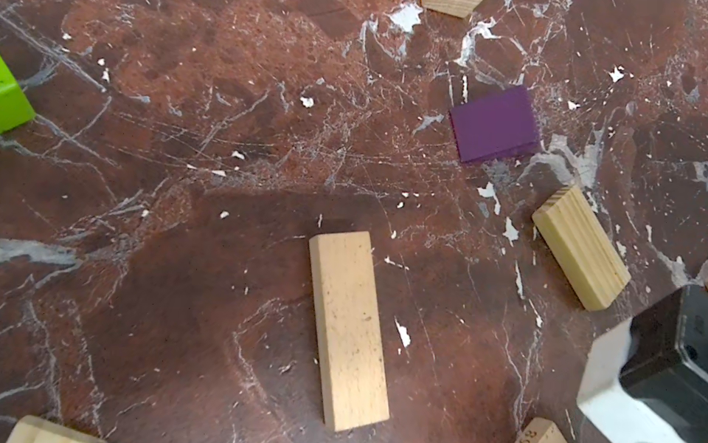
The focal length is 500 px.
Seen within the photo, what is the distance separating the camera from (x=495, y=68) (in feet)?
0.935

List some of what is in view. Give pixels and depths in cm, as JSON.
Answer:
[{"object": "short purple block", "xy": [493, 122], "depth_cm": 25.8}]

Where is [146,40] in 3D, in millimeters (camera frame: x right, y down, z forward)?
(-90, -74, 218)

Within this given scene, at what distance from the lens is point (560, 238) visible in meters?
0.266

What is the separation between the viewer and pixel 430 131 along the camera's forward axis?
26.2 cm

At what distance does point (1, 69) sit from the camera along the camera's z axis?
0.557 feet

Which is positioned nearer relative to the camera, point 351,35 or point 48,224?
point 48,224

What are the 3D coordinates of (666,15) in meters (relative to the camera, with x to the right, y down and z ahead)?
(0.234, -0.144, 0.353)

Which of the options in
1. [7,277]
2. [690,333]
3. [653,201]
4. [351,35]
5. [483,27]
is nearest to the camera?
[690,333]

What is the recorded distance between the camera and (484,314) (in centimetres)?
25.6

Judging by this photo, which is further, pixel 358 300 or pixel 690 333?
pixel 358 300

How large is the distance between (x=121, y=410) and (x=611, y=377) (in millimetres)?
173

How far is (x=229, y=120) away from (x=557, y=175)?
0.622 feet

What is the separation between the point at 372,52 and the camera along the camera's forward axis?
25.7 centimetres

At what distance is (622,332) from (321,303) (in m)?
0.114

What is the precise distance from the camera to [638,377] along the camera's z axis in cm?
14.5

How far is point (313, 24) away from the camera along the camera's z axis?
24.7cm

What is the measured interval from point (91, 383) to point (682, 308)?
0.670 feet
